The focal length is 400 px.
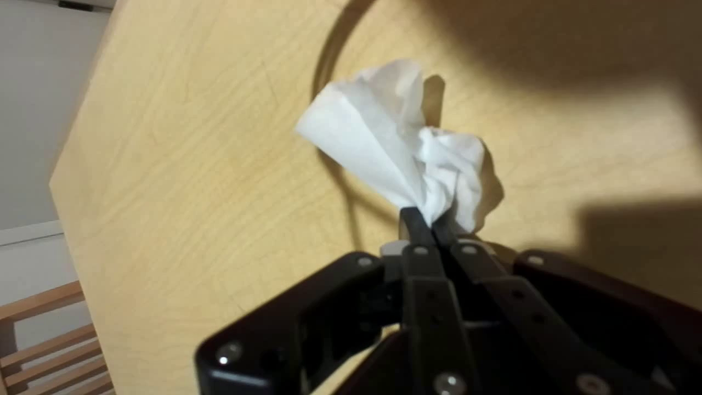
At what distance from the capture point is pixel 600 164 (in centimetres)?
13.0

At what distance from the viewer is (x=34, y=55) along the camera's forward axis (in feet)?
4.601

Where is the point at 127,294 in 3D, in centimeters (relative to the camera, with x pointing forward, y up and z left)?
(43.0, -10.2, 24.1)

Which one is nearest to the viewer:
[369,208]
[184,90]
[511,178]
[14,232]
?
[511,178]

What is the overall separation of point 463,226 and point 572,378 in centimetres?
8.8

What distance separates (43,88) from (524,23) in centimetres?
170.8

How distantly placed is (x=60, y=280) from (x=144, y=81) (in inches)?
45.52

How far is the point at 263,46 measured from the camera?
22.4 centimetres

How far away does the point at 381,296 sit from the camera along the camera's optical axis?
0.400 ft

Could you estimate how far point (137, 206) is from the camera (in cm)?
37.3

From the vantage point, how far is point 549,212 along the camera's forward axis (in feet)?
0.466

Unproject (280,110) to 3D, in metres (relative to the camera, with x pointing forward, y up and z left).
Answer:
(0.224, 0.049, 0.041)

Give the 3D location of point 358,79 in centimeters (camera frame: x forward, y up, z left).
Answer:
(15.9, 4.7, -0.2)

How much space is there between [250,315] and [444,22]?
0.128 metres

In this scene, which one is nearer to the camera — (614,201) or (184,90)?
(614,201)

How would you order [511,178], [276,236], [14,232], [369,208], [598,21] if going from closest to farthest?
[598,21]
[511,178]
[369,208]
[276,236]
[14,232]

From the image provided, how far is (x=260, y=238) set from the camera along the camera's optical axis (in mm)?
257

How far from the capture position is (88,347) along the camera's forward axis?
3.411 ft

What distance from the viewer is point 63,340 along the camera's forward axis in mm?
1022

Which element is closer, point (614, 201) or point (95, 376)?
point (614, 201)

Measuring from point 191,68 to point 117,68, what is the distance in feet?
0.408

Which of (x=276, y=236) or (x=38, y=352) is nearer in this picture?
(x=276, y=236)

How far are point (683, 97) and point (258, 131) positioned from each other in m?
0.196
